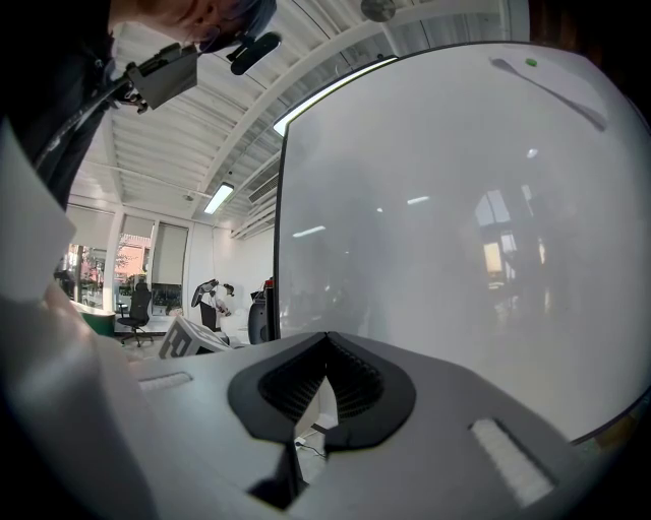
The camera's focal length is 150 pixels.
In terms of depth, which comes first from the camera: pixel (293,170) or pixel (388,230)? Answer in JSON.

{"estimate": "pixel (388,230)"}

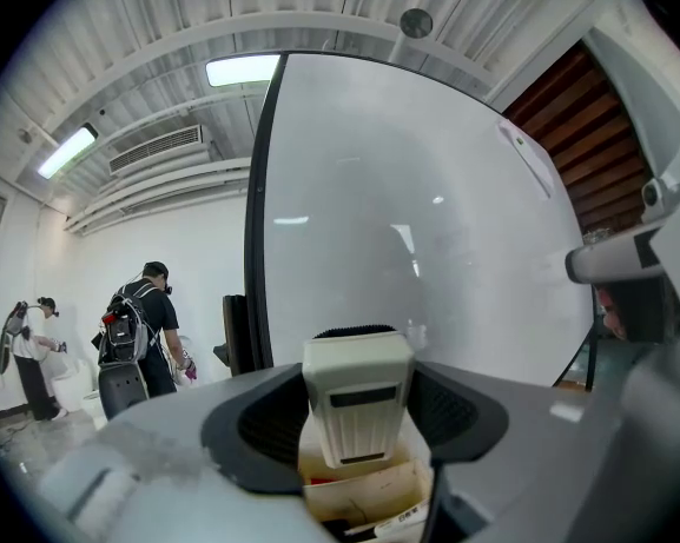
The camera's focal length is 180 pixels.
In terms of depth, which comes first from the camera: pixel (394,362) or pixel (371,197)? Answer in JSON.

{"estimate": "pixel (394,362)"}

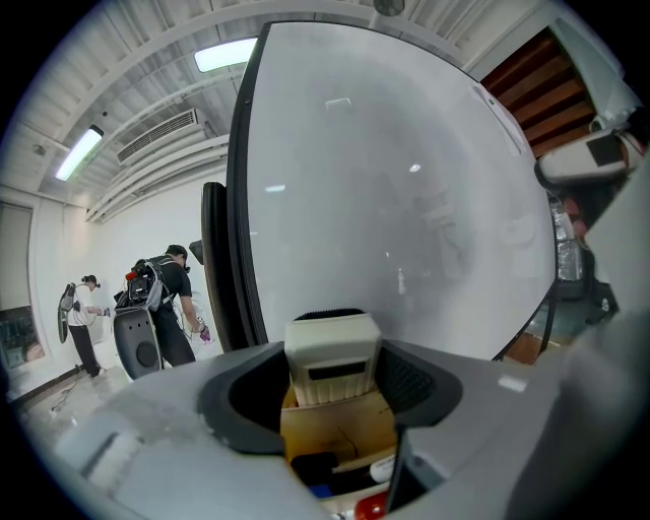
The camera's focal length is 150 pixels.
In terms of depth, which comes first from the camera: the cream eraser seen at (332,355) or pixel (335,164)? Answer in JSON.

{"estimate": "cream eraser seen at (332,355)"}

